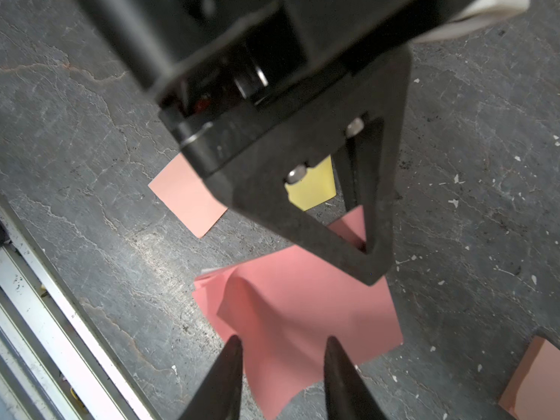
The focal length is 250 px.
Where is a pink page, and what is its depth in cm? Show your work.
Pixel: (178, 188)
Endpoints: (163, 168), (214, 223)
Size in the image = √((214 - 163)² + (223 - 168)²) = 75 px
True size ≈ 7.3 cm
Depth = focal length · true size / size in the image = 250 · 7.3 / 75 = 24.3 cm
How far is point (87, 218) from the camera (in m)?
0.25
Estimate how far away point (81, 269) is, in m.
0.24
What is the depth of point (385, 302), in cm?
12.1
